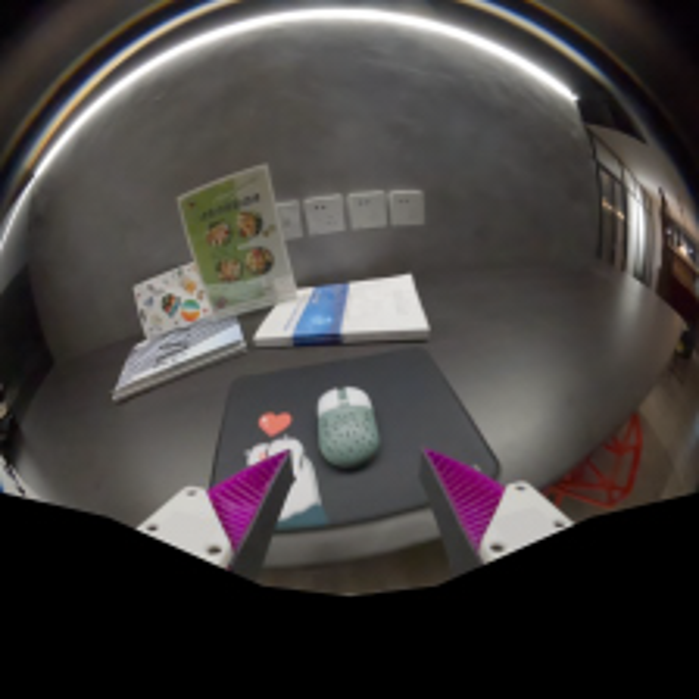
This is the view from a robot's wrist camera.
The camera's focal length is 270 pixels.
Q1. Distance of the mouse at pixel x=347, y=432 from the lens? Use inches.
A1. 10.0 inches

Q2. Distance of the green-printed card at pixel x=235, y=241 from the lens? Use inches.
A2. 20.2 inches

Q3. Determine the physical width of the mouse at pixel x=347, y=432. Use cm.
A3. 5.7 centimetres

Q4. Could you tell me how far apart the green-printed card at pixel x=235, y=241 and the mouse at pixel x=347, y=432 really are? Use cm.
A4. 46.7 centimetres

